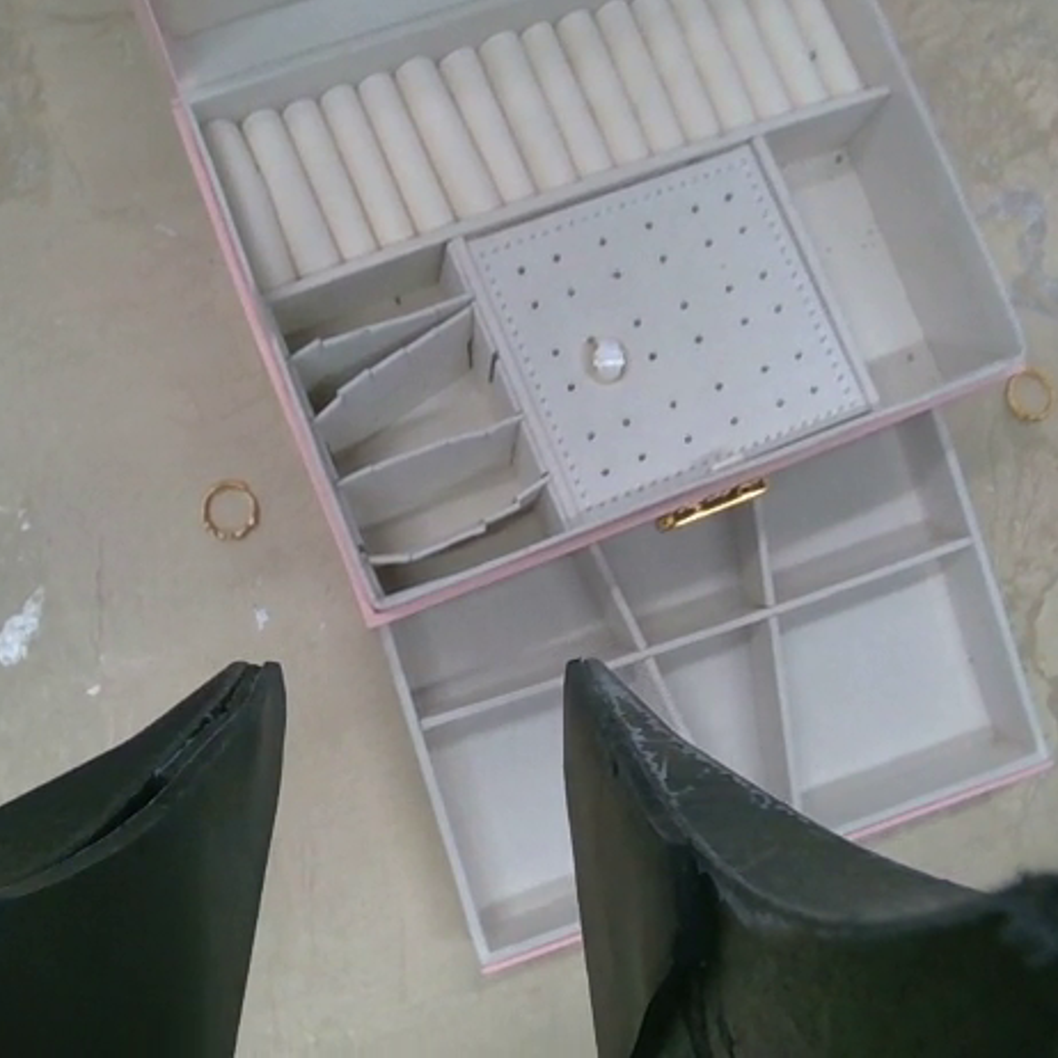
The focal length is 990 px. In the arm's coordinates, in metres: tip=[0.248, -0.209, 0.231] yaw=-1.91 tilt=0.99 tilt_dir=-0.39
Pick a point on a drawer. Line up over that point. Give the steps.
Drawer: at (791, 621)
Going straight down, the gripper lands at: (397, 680)
Gap right in the image ≈ 0.149 m
Gap up in the image ≈ 0.023 m
Image right, in the arm's axes = (cos(yaw), sin(yaw)) = (cos(-1.91), sin(-1.91)) = (-0.333, -0.943)
Image up, in the arm's axes = (-sin(yaw), cos(yaw)) = (0.943, -0.333)
Move = gap right × image right + gap up × image up = 0.149 × (-0.333, -0.943) + 0.023 × (0.943, -0.333) = (-0.028, -0.148) m
Target = tip + move = (0.248, -0.209) + (-0.028, -0.148) = (0.220, -0.357) m
Distance to move = √((-0.028)² + (-0.148)²) = 0.151 m
Lined up already (within 0.02 m)? 0.151 ≥ 0.02, so no
